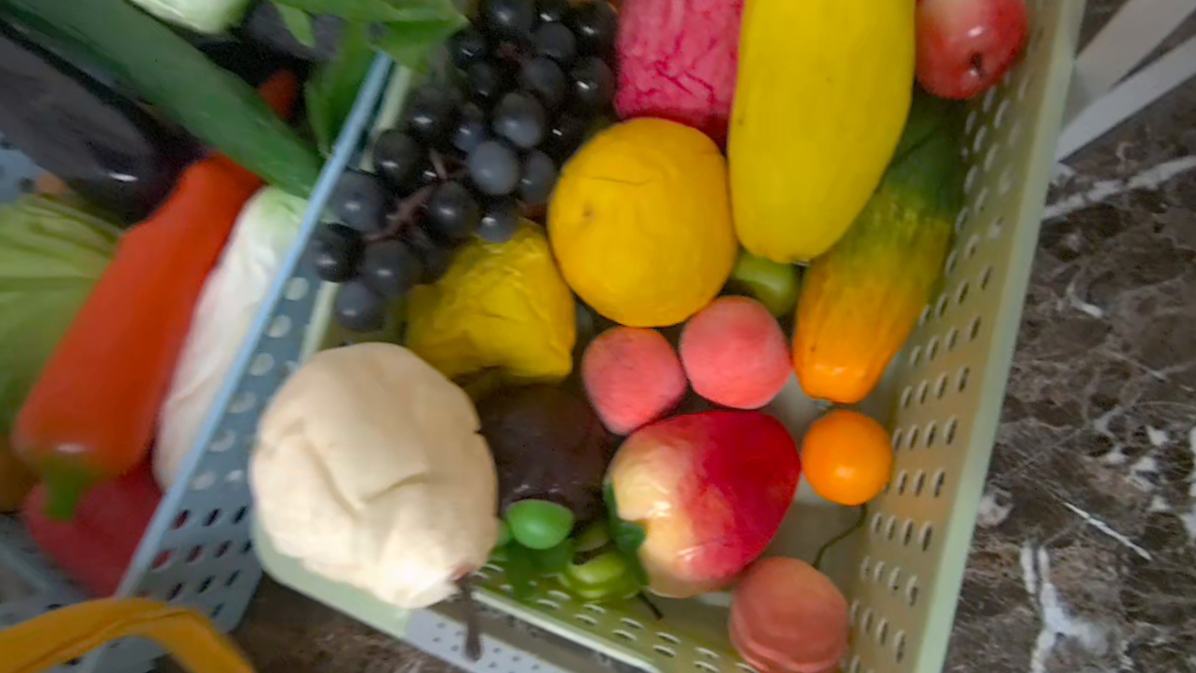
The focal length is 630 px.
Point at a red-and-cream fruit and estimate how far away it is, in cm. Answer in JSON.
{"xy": [702, 491], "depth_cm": 21.3}
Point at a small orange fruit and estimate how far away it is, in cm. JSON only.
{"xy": [846, 459], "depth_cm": 22.2}
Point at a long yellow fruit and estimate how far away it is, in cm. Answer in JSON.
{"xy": [826, 37], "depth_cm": 18.3}
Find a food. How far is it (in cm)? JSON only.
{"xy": [642, 222], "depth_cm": 20.8}
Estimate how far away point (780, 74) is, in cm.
18.8
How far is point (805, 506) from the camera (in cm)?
24.6
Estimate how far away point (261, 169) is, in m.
0.236
